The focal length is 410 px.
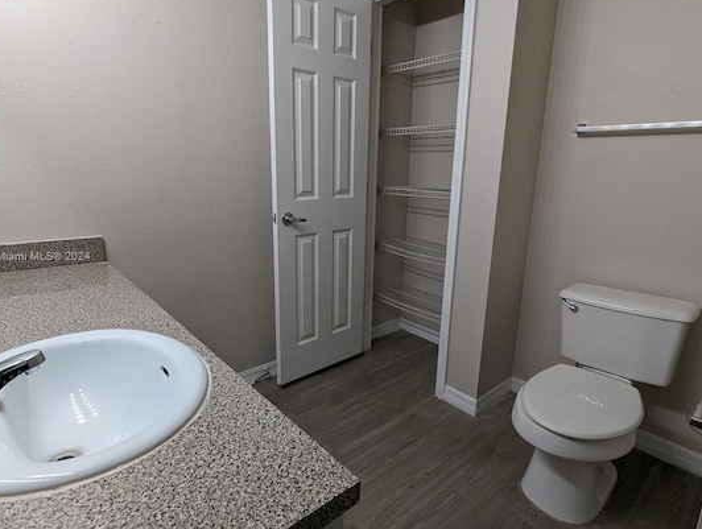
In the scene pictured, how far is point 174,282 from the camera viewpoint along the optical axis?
1.84 meters

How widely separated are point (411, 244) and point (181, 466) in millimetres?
2366

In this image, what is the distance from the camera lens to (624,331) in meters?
1.59

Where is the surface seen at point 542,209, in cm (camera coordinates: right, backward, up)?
(91, -196, 27)

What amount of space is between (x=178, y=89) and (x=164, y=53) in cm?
14

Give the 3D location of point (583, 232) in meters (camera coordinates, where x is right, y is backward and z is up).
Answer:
(1.04, -1.85, 0.14)

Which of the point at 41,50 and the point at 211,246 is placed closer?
the point at 41,50

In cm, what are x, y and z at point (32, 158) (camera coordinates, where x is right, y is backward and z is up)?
(-112, -140, 37)

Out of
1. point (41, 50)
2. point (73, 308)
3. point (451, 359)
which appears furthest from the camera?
point (451, 359)

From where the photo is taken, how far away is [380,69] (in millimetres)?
2352

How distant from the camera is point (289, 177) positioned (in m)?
1.94

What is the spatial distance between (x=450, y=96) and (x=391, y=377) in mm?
1711

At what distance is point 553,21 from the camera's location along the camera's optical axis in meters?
1.78

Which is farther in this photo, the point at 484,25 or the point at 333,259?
the point at 333,259

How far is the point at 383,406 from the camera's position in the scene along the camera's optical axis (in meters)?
2.07

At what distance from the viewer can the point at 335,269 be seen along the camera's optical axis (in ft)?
7.51

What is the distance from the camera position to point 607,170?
175 cm

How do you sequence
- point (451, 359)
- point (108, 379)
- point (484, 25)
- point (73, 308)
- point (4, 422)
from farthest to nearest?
point (451, 359) > point (484, 25) > point (73, 308) > point (108, 379) > point (4, 422)

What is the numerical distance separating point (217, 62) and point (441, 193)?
1.26 meters

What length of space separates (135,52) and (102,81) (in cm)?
18

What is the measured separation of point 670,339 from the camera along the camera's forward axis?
1.51 meters

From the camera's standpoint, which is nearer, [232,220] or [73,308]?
[73,308]

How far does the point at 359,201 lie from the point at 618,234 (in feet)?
4.06
